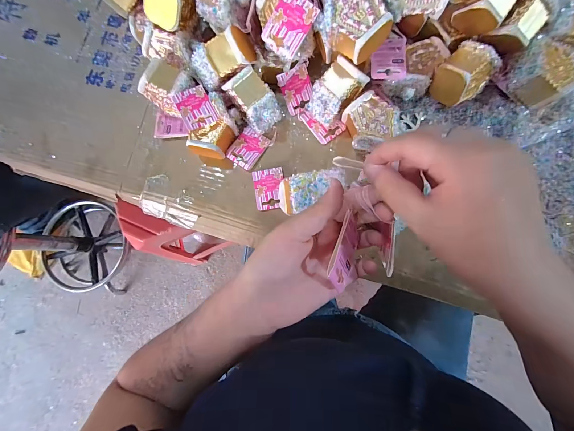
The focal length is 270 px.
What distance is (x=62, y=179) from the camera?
0.442m

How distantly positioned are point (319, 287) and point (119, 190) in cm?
37.4

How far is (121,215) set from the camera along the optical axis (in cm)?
66.2

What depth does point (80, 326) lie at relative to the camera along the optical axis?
1122 millimetres

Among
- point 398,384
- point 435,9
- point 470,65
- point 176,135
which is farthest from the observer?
point 176,135

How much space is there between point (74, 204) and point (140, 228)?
0.607 metres

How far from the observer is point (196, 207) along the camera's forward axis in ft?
1.347

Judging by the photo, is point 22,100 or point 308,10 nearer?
point 308,10

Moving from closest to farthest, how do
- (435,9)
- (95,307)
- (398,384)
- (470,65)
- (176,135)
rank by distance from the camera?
(398,384) → (435,9) → (470,65) → (176,135) → (95,307)

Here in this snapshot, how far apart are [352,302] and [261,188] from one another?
31.89 inches

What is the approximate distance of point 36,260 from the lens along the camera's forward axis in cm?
112.0

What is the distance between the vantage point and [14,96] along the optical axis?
1.545ft

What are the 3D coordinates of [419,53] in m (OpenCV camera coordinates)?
(0.183, -0.222, 0.368)

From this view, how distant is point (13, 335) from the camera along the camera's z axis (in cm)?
113.7

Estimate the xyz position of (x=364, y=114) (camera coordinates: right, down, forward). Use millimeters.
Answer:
(105, -137, 362)

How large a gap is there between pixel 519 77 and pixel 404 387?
41.7 centimetres

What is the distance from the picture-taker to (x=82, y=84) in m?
0.461

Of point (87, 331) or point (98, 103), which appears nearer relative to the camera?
point (98, 103)

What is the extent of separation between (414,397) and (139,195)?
1.414 feet

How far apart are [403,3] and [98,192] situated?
1.624 feet

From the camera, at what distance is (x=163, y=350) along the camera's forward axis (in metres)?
0.271

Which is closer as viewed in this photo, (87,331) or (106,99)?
(106,99)

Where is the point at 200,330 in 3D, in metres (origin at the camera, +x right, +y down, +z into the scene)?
(-0.080, 0.106, 0.247)
